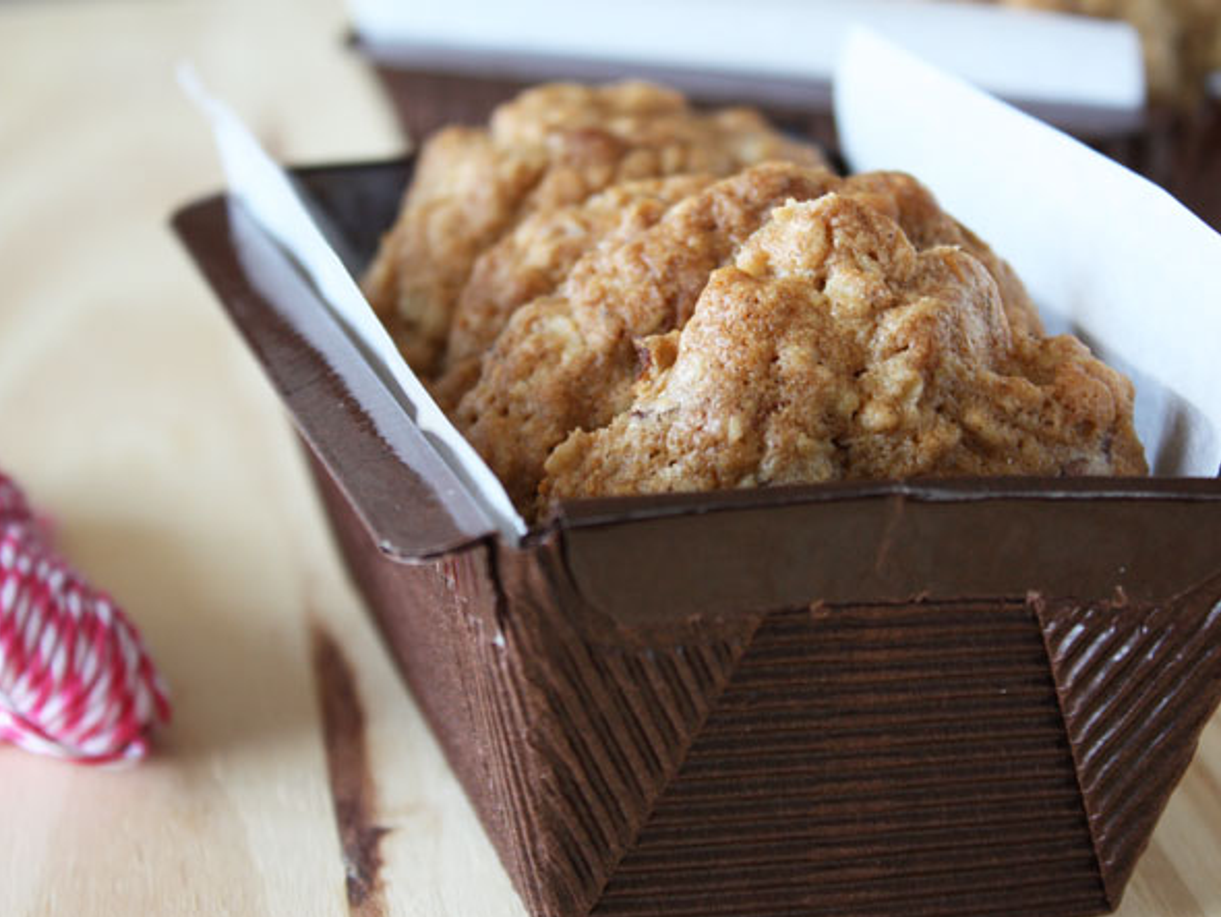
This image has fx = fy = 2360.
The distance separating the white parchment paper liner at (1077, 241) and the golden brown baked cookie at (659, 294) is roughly 0.045 m.
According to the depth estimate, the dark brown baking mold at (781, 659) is 0.215 m from the camera.
